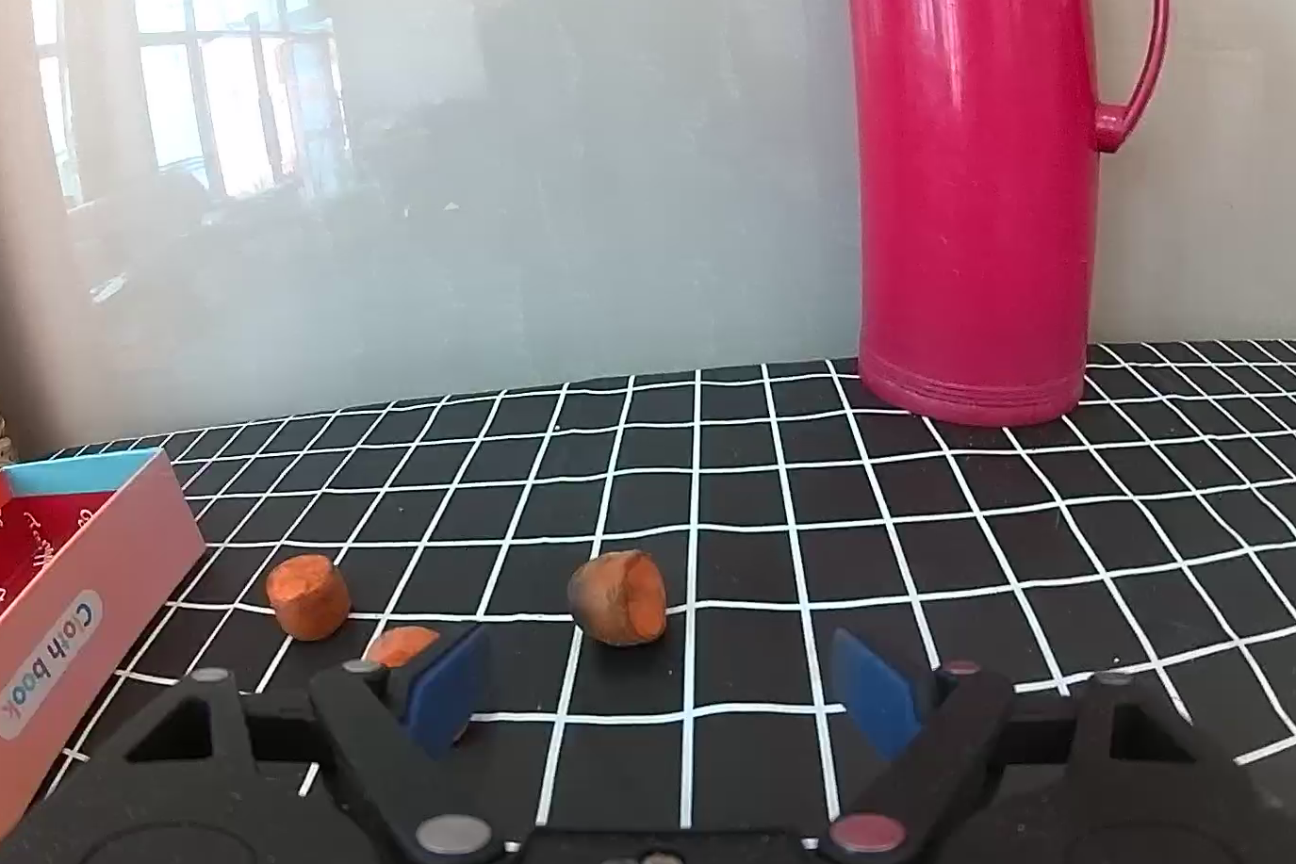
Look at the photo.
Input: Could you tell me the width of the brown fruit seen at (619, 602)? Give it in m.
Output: 0.031
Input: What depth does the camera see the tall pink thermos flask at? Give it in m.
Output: 0.268
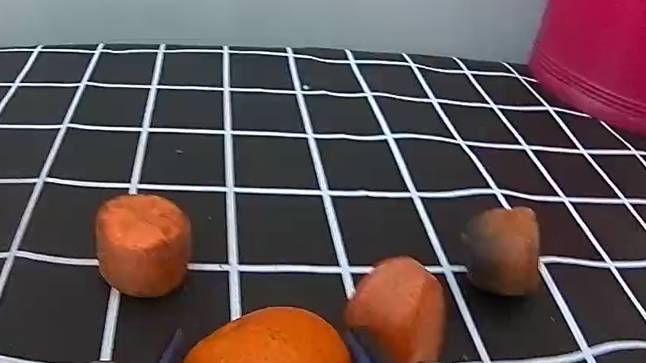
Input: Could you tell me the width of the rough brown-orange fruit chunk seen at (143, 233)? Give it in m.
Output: 0.030
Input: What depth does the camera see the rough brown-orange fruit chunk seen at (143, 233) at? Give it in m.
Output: 0.182
